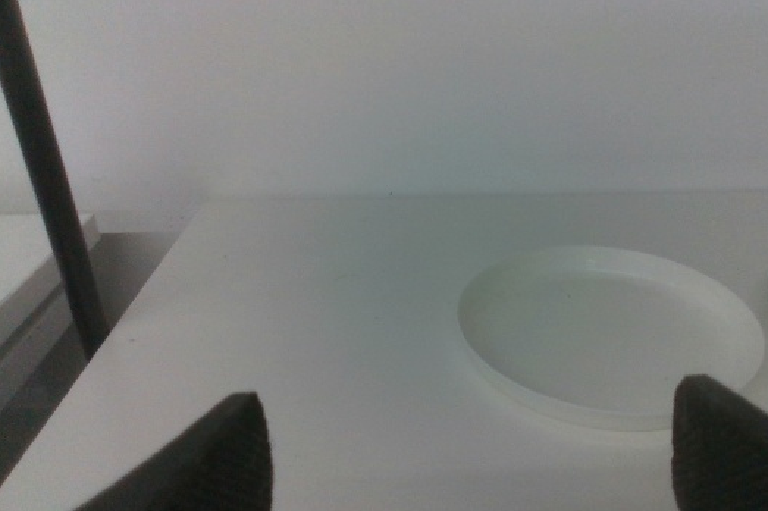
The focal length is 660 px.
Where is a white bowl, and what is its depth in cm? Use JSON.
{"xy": [610, 331], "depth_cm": 42.2}
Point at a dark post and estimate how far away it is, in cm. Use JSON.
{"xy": [46, 172], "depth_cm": 39.1}
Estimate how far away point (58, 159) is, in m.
0.399
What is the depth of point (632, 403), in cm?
36.2
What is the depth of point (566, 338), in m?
0.416
